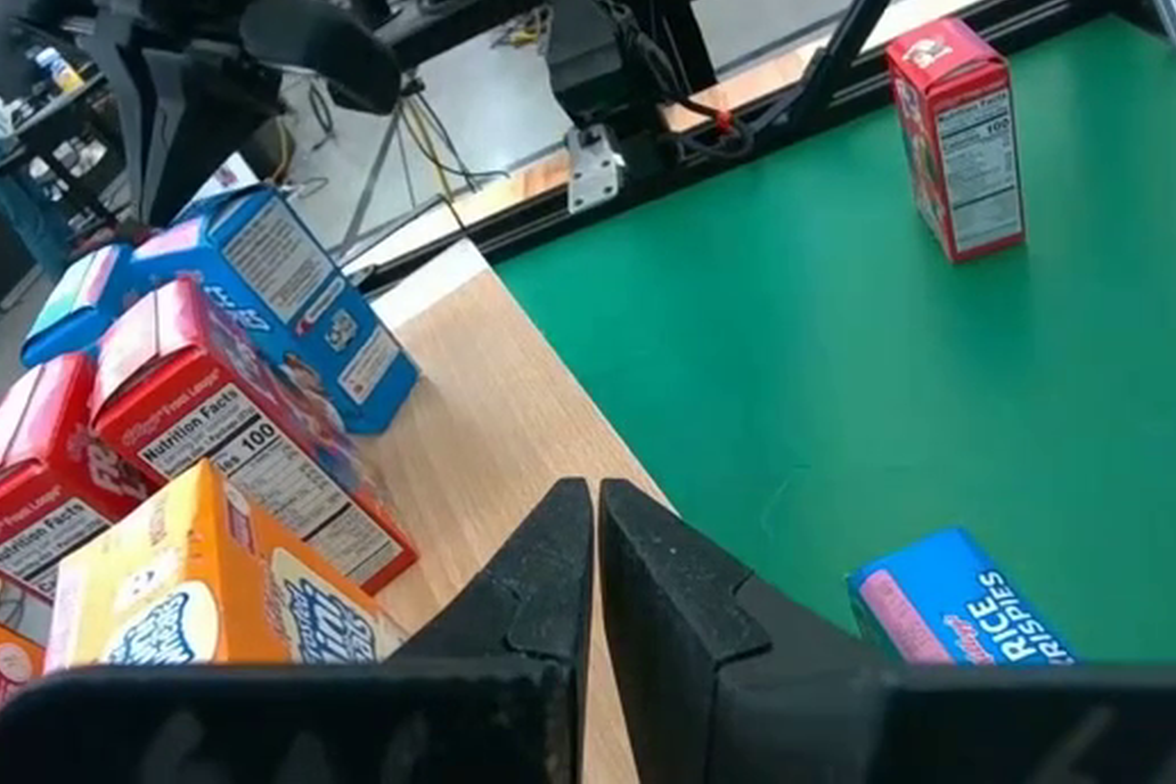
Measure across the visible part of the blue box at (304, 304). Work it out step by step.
Real span ≈ 12.8 cm
Edge pixels: (184, 219), (414, 382)
Span in the image = √((414 − 184)² + (382 − 219)²) = 282 px
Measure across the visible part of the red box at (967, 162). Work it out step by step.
Real span ≈ 13.7 cm
Edge pixels: (939, 22), (985, 252)
Span in the image = √((985 − 939)² + (252 − 22)²) = 235 px
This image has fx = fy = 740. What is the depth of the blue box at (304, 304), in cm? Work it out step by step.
Distance from the camera = focal length × real span / span in the image = 740 × 12.8 / 282 = 33.6 cm
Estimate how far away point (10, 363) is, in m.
4.315
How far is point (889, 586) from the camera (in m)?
0.217
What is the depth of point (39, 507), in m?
0.222
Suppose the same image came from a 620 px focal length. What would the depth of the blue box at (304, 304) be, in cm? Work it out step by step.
Distance from the camera = focal length × real span / span in the image = 620 × 12.8 / 282 = 28.1 cm
